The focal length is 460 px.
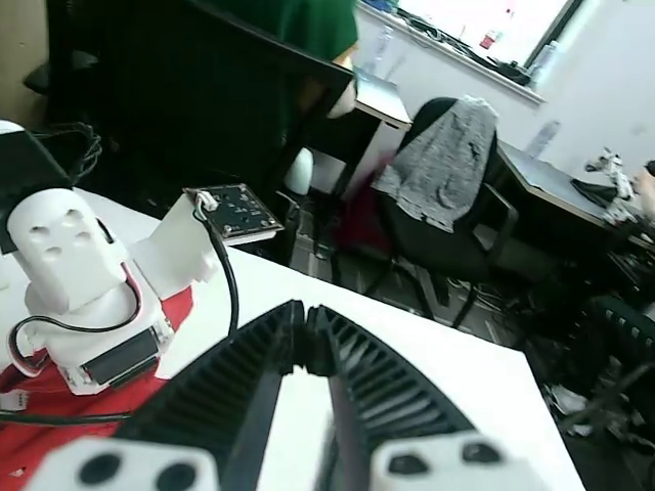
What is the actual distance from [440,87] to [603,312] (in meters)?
1.247

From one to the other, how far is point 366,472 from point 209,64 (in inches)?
31.44

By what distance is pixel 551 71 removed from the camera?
2.202 metres

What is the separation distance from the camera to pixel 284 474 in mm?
405

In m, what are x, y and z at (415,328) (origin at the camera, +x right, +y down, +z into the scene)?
(0.115, 0.123, 0.680)

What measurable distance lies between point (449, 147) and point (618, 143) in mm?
1215

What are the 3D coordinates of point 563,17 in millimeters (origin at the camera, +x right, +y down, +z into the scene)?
(1065, -1075, 2176)

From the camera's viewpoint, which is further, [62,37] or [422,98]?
[422,98]

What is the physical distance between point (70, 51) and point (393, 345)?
29.21 inches

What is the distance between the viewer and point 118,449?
0.073 metres

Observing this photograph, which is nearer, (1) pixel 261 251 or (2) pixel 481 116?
(1) pixel 261 251

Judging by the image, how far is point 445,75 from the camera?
2187 millimetres

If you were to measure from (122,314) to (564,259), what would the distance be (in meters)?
2.323

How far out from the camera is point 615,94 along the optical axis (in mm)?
2245

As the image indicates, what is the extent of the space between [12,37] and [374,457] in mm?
1343

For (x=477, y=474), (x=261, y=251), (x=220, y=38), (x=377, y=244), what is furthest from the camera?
(x=377, y=244)

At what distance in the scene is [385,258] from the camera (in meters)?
2.124

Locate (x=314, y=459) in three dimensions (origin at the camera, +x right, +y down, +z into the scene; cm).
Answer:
(-2.1, 19.9, 43.1)

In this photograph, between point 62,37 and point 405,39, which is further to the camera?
point 405,39

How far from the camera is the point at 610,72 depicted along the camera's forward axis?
219.5 cm

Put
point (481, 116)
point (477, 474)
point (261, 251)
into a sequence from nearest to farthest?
point (477, 474) → point (261, 251) → point (481, 116)

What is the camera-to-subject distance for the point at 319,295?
25.23 inches

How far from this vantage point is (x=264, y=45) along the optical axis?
28.47 inches
